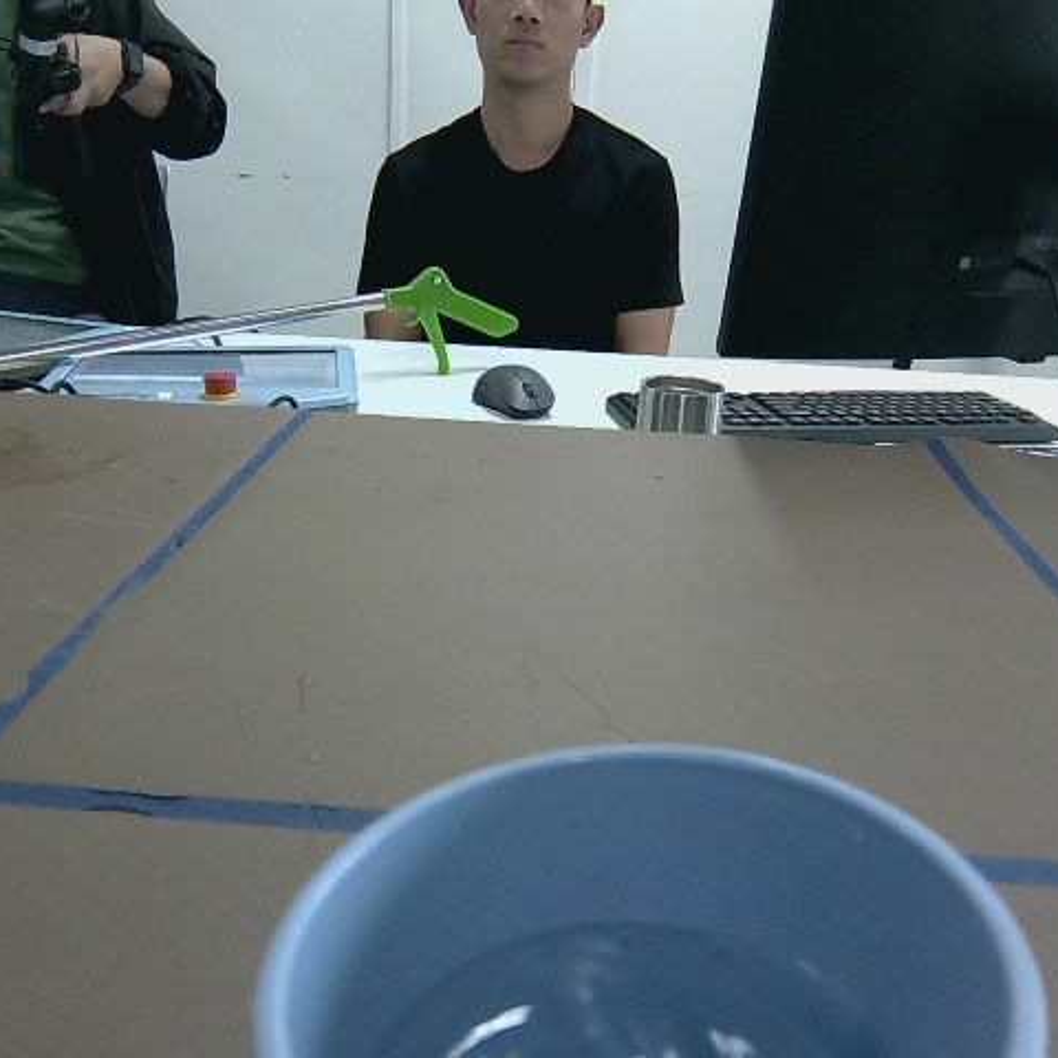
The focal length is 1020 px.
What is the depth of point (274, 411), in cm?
66.0
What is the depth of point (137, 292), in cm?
169.6
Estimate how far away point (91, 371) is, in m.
1.007
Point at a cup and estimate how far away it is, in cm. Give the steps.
Position in the image: (677, 406)
Edges: (637, 401), (721, 407)
Span in the image = sqrt((721 - 637)**2 + (407 - 401)**2) = 84 px
Real span ~ 5.6 cm
Distance = focal length * real span / span in the image = 1020 * 5.6 / 84 = 68.0 cm
